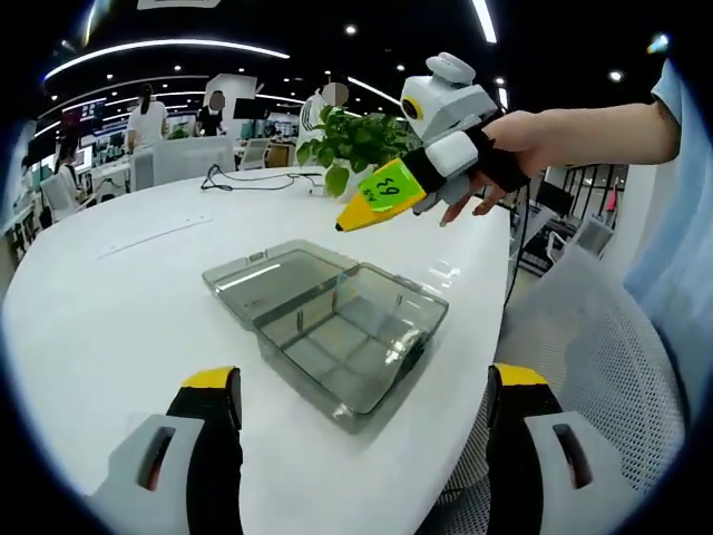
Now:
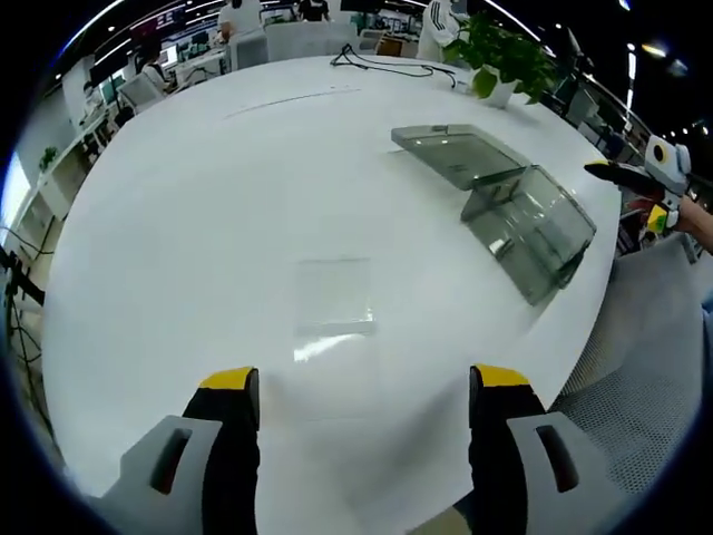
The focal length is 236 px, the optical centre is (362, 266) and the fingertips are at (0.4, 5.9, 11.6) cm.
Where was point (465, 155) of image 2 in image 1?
[273, 283]
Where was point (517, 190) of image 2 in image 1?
[340, 300]
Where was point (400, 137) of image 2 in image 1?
[208, 281]
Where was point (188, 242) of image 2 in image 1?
out of view
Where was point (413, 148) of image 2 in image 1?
[217, 291]
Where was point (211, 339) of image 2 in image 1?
out of view
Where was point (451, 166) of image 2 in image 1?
[248, 304]
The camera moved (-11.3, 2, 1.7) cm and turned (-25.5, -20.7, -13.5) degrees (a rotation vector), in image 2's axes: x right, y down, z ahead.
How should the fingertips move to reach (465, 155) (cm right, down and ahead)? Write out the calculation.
Same point in image 1: (273, 283)
Lens distortion: too large to triangulate
Depth by eye ≈ 23.1 cm
Right of the camera ≈ 11.9 cm
Down from the camera ≈ -12.8 cm
Offset = (right, down, depth) − fingertips = (11.9, -12.8, 23.1) − (0.4, 5.9, 11.6) = (11.5, -18.7, 11.5) cm
Between the fingers? no
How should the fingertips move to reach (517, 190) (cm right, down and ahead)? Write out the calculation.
Same point in image 1: (340, 300)
Lens distortion: too large to triangulate
Depth by eye ≈ 23.3 cm
Right of the camera ≈ 19.1 cm
Down from the camera ≈ -9.4 cm
Offset = (right, down, depth) − fingertips = (19.1, -9.4, 23.3) − (0.4, 5.9, 11.6) = (18.7, -15.3, 11.7) cm
Between the fingers? no
